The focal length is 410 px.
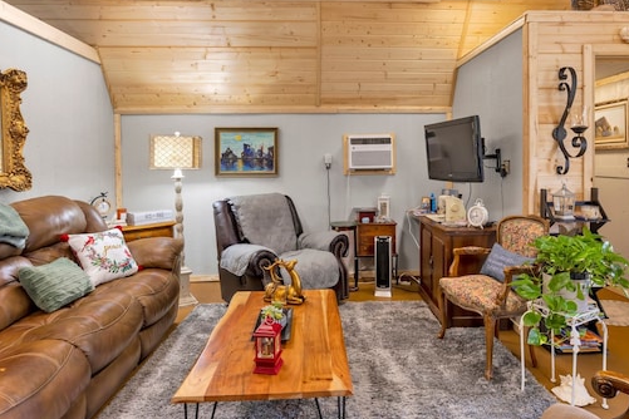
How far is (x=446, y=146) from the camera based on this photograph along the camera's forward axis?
3.64 meters

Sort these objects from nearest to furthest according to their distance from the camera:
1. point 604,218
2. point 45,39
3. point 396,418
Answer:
1. point 396,418
2. point 604,218
3. point 45,39

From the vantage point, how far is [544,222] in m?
2.59

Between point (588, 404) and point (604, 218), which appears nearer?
point (588, 404)

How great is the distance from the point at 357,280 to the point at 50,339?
2.82 metres

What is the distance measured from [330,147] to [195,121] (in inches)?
60.1

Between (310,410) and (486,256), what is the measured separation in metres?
1.74

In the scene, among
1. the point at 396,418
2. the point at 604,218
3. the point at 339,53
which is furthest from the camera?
the point at 339,53

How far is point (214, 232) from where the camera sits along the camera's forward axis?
15.5 feet

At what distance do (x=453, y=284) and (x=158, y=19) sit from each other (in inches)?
135

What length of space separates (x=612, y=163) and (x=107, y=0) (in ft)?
16.4

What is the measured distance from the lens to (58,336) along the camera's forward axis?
1.96 m

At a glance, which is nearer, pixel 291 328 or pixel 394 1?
pixel 291 328

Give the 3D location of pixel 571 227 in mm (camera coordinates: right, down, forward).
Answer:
(1770, 126, 2713)

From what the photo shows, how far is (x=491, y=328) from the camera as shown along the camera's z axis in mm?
2407

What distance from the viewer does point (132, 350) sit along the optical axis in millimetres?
2532

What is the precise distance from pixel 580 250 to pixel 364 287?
2762mm

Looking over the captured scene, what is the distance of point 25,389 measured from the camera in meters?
1.61

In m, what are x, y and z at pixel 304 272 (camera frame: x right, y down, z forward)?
(-0.08, 0.52, 3.44)

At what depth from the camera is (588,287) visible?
6.16 feet

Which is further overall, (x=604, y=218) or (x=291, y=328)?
(x=604, y=218)

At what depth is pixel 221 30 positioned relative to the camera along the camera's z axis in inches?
152

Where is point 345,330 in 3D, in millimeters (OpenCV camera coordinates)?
(247, 926, 3175)
